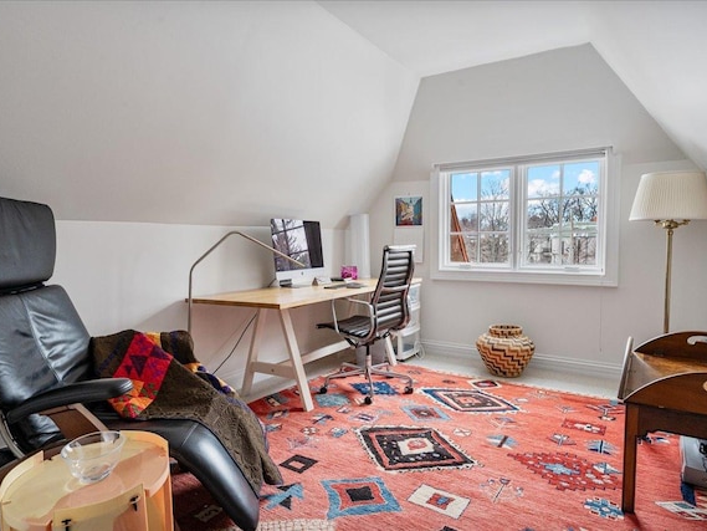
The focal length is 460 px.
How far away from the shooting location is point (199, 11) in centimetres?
205

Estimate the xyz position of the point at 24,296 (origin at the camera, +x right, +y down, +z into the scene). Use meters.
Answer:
(-1.31, 0.12, 1.79)

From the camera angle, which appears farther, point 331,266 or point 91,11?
point 331,266

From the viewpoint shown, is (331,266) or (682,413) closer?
(682,413)

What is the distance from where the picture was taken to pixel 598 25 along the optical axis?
257cm

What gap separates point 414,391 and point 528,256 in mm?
1597

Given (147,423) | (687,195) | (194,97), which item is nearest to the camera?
(147,423)

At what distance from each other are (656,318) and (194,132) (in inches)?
135

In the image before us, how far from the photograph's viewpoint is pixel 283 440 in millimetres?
2483

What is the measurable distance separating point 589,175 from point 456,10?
1.87 metres

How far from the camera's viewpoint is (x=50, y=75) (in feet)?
5.98

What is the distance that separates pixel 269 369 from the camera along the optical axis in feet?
9.97

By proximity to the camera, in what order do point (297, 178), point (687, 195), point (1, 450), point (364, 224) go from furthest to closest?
point (364, 224)
point (297, 178)
point (687, 195)
point (1, 450)

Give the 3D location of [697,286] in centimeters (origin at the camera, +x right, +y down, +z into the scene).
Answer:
(239, 15, 329)

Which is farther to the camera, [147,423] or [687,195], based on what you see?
[687,195]

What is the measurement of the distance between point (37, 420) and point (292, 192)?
242cm

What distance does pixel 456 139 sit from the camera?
157 inches

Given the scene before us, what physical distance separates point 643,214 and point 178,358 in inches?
112

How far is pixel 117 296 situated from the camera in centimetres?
261

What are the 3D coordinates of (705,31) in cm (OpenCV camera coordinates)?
(122, -81, 164)

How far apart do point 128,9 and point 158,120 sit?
58 cm

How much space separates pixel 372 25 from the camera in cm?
276

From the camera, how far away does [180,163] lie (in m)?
2.64
